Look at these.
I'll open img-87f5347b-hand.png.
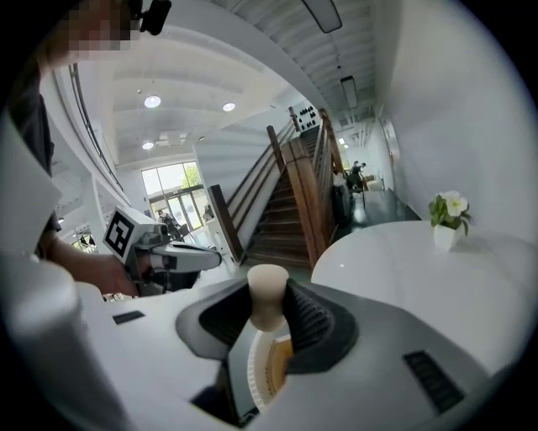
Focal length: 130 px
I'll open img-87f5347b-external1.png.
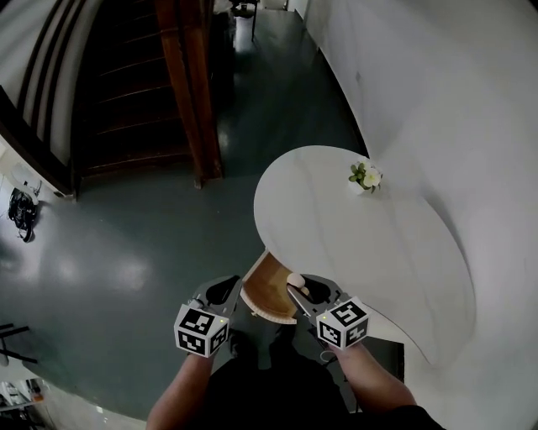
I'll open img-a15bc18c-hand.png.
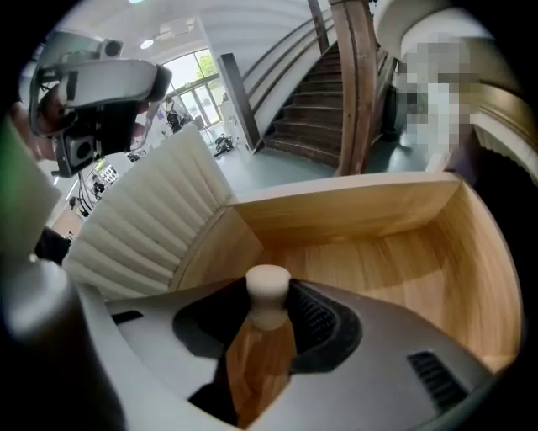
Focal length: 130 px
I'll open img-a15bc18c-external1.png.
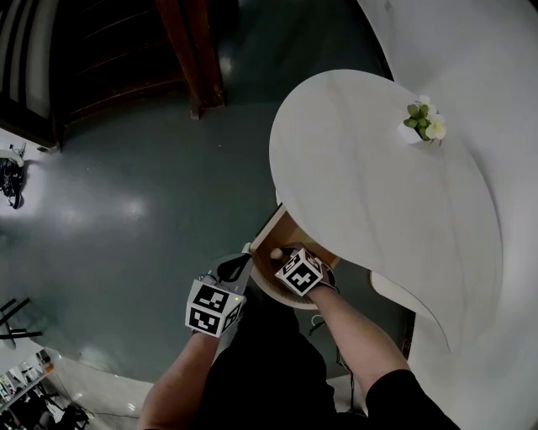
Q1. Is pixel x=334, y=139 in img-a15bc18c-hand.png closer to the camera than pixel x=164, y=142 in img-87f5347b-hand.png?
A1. Yes

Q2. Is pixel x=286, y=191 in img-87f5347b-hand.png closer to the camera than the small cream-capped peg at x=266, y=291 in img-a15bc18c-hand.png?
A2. No

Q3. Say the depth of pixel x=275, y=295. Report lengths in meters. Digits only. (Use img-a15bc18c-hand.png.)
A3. 0.09

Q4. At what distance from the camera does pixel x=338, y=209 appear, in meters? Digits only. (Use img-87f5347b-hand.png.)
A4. 2.05

